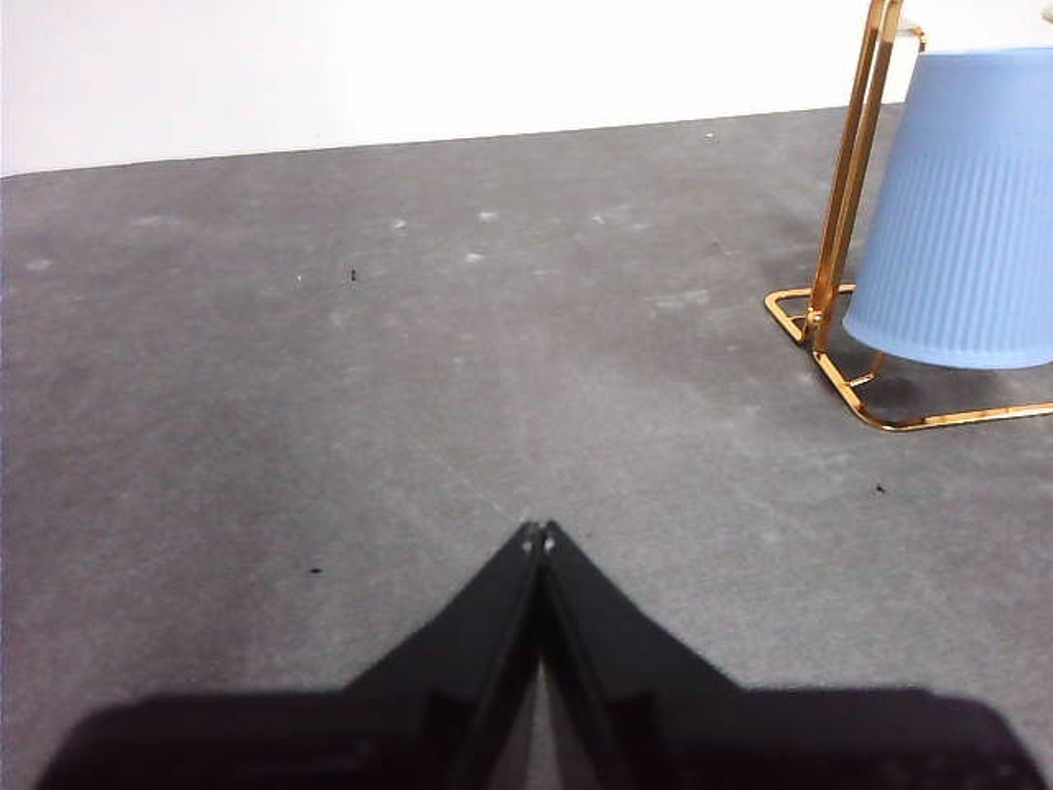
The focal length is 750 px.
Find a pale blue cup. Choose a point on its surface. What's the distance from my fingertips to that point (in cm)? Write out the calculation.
Where the fingertips would meet: at (538, 546), depth ≈ 13.3 cm
Pale blue cup: at (956, 272), depth ≈ 27.1 cm
Ahead = object depth − fingertip depth = 27.1 − 13.3 = 13.8 cm
Right of the fingertips ≈ 15.1 cm
Down from the fingertips ≈ -7.1 cm
Total distance = √(ahead² + right² + down²) = √(13.8² + 15.1² + (-7.1)²) = 21.7 cm
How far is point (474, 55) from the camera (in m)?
0.66
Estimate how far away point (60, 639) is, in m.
0.25
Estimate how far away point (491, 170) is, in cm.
61.7
